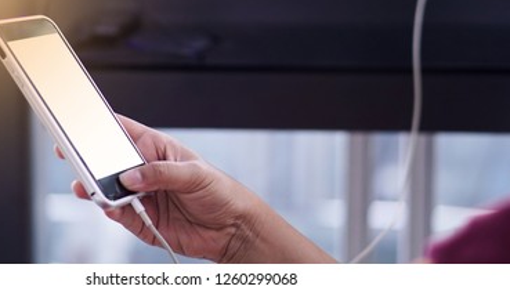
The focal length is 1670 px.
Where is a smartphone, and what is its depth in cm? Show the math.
Location: (68, 105)
Edge pixels: (11, 20), (130, 201)
Size in the image = sqrt((130 - 11)^2 + (201 - 20)^2) = 217 px
Actual size: about 13.3 cm
Depth = focal length * actual size / size in the image = 1670 * 13.3 / 217 = 102.4 cm
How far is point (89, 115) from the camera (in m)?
1.034
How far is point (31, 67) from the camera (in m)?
1.026
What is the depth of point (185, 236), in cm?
110.0
